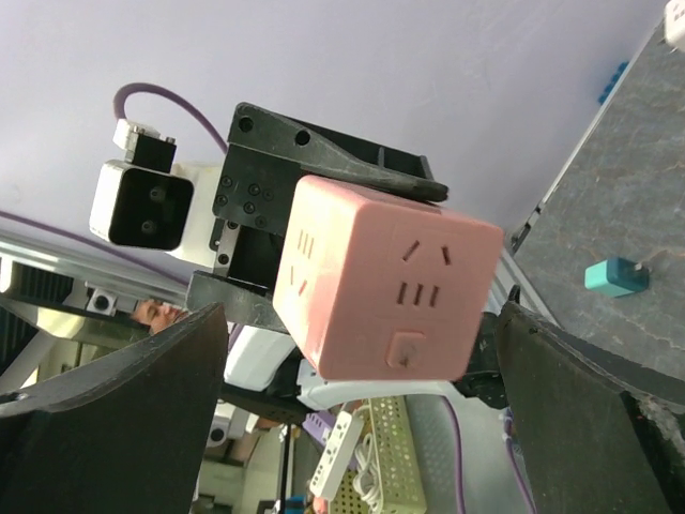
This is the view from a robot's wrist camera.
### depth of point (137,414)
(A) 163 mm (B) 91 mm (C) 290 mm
(B) 91 mm

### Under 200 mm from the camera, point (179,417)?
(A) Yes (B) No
(A) Yes

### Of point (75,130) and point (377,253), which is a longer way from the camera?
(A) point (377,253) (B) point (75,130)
(B) point (75,130)

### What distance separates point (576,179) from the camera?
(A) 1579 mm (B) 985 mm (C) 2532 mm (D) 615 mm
(D) 615 mm

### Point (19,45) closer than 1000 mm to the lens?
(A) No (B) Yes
(B) Yes

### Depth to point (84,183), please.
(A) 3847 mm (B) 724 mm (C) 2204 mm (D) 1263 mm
(B) 724 mm

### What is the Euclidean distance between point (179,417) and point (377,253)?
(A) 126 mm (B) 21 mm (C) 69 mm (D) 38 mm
(C) 69 mm

